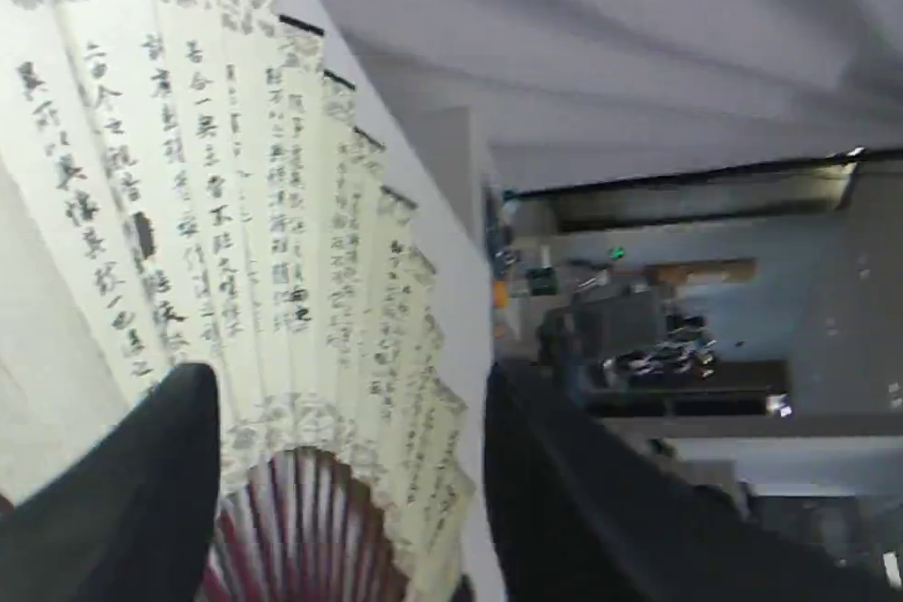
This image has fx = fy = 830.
Depth-wise, along the approach, the fan seen at column 80, row 206 lies in front of the fingers by 4 in.
In the photo, the fan seen at column 80, row 206 is found to the left of the gripper.
